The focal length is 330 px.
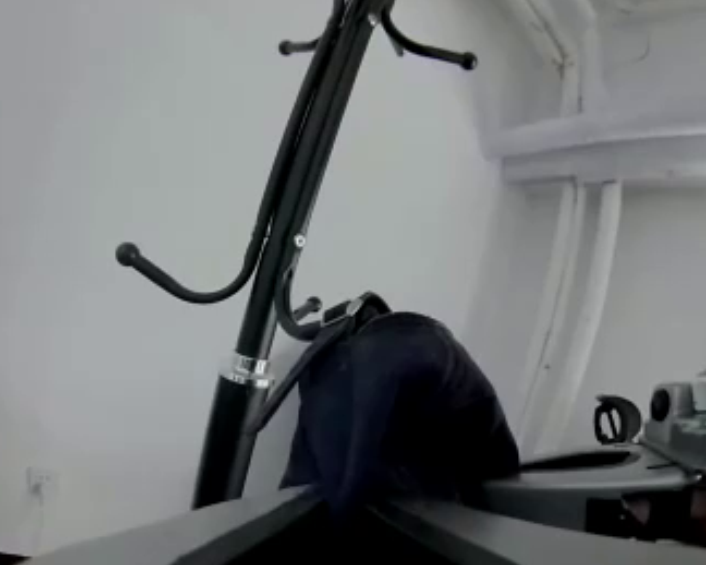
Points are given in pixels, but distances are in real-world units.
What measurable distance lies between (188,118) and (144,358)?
2.131 ft

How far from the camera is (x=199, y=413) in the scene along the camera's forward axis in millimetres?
845

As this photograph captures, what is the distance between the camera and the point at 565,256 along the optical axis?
1384 mm

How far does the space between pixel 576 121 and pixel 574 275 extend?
67.2cm

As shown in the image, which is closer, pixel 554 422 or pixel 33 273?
pixel 33 273

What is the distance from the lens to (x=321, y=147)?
11.35 inches

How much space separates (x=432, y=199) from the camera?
1326 mm

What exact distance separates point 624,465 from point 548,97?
2.306m

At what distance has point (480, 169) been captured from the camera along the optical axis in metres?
1.517

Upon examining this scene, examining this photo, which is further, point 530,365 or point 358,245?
point 530,365

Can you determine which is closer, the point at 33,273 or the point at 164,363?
the point at 33,273

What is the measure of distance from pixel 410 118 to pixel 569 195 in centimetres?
87.0

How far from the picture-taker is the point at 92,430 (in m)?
0.669

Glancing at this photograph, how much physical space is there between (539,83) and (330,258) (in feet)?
6.145

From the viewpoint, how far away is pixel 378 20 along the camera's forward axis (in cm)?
30.1

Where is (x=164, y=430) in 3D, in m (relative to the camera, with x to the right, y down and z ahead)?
(-0.534, 0.411, 0.785)

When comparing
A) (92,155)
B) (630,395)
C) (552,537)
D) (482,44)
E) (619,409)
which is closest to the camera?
(552,537)

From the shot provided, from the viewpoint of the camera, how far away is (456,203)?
4.681ft

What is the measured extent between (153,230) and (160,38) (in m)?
0.534

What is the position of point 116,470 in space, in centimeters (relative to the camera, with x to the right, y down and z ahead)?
(-66.3, 51.2, 69.9)

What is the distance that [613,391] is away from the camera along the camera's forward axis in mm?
1145

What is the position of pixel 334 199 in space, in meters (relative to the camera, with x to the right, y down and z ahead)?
(-0.058, -0.269, 1.058)

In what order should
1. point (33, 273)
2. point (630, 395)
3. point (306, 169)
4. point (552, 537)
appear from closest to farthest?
point (552, 537), point (306, 169), point (33, 273), point (630, 395)
